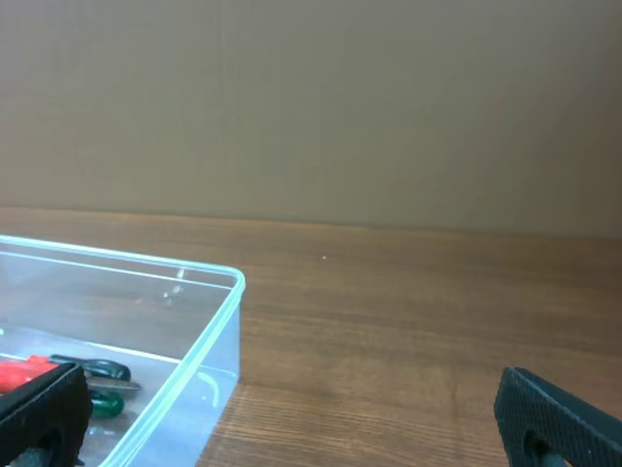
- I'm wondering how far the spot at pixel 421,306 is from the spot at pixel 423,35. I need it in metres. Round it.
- Approx. 0.32 metres
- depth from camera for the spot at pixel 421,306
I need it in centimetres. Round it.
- Approx. 45 centimetres
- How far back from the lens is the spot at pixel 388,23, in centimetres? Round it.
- Approx. 51 centimetres
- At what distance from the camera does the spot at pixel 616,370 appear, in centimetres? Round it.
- Approx. 37 centimetres
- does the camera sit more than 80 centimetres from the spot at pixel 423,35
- No
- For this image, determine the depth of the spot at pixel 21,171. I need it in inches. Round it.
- Approx. 27 inches
